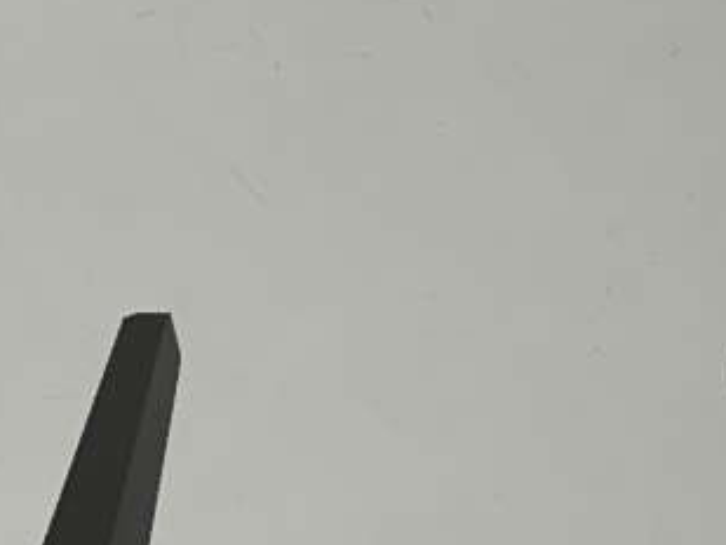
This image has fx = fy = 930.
Next: the surface at <113, 73> or the surface at <259, 276>, which is closer to the camera?
the surface at <113, 73>
Not the pixel distance, the real one: how far is the surface at <464, 142> from the surface at <109, 175>?
0.090 metres
quick check: the surface at <217, 412> or the surface at <109, 175> closer to cam?
the surface at <109, 175>
What depth would a depth sensor at the camera report for the surface at <407, 466>?
0.342 metres
